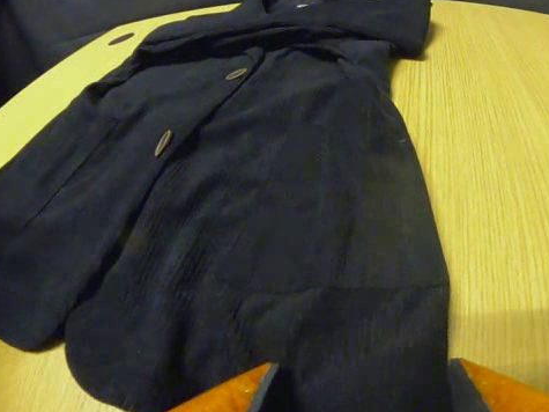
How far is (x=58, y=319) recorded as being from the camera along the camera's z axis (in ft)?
0.618

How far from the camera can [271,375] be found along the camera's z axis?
0.129 metres

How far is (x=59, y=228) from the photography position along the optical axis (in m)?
0.240

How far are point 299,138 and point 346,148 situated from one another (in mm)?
35

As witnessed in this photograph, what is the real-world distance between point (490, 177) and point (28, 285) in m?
0.311

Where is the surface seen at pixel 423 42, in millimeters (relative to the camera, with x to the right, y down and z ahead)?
(145, -200, 345)

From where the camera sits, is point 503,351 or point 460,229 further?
point 460,229

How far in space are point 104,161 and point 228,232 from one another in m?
0.151

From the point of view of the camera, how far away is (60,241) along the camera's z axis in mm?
232

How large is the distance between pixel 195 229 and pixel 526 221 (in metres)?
0.187

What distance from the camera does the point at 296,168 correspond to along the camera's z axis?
0.233 m

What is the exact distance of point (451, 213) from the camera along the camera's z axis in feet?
0.631

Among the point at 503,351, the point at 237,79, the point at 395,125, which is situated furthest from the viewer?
the point at 237,79

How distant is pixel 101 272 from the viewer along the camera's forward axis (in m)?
0.206

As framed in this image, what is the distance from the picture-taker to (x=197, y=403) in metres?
0.112

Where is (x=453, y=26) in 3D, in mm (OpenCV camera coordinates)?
(222, -283, 420)

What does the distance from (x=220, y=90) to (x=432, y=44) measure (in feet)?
0.798

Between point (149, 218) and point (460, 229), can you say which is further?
point (149, 218)

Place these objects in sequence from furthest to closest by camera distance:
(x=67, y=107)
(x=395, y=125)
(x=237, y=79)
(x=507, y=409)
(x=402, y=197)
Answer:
1. (x=67, y=107)
2. (x=237, y=79)
3. (x=395, y=125)
4. (x=402, y=197)
5. (x=507, y=409)

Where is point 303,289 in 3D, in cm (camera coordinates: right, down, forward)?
(1.3, 4.3, 17.2)

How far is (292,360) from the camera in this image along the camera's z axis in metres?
0.148

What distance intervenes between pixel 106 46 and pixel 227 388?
74.1cm

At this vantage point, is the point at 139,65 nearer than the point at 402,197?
No
